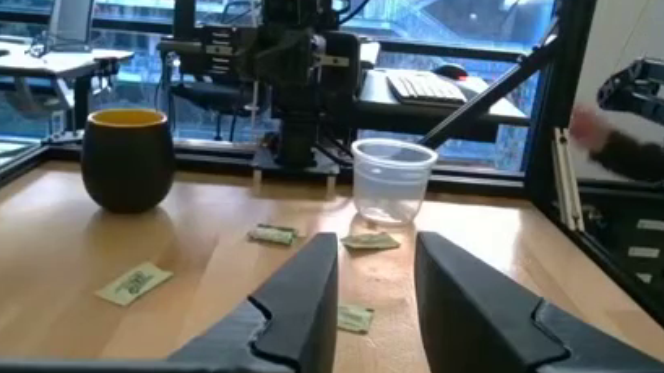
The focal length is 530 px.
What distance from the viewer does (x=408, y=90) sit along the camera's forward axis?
3.760 feet

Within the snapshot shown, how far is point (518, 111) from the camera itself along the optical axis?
1.062m

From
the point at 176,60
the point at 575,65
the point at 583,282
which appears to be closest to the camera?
the point at 583,282

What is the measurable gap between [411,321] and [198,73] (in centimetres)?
37.1

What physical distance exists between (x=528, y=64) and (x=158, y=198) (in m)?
0.519

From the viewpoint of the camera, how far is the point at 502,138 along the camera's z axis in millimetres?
1087

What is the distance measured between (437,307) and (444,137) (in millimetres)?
706

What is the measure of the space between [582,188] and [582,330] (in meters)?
0.795

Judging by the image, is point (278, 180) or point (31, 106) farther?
point (31, 106)

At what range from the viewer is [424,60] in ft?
11.088

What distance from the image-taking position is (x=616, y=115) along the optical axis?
811mm

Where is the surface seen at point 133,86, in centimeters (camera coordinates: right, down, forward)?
(-125.1, -63.1, 325.2)

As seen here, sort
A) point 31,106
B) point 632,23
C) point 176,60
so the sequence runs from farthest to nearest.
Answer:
point 31,106 → point 176,60 → point 632,23

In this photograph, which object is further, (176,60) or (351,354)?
(176,60)

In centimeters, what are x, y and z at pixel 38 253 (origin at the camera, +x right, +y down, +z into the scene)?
(-28.2, 6.5, 49.5)

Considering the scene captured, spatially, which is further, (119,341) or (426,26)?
(426,26)

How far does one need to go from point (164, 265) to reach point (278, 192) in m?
0.248

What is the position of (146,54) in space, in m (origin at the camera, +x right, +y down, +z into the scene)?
(-1.172, -0.838, 3.255)

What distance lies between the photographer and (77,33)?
264.8 cm

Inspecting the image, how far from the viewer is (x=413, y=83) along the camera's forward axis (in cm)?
122.5

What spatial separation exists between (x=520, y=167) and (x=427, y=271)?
0.782 metres

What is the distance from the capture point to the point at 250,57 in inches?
22.52

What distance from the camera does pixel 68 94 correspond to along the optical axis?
2535 mm
